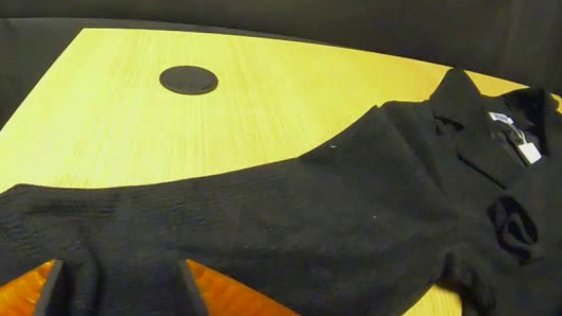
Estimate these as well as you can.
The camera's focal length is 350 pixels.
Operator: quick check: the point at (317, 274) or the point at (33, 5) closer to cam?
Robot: The point at (317, 274).
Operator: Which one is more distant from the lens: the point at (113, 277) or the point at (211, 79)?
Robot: The point at (211, 79).
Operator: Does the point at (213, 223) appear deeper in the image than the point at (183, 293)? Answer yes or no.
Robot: Yes.
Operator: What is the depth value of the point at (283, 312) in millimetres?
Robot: 112 mm.
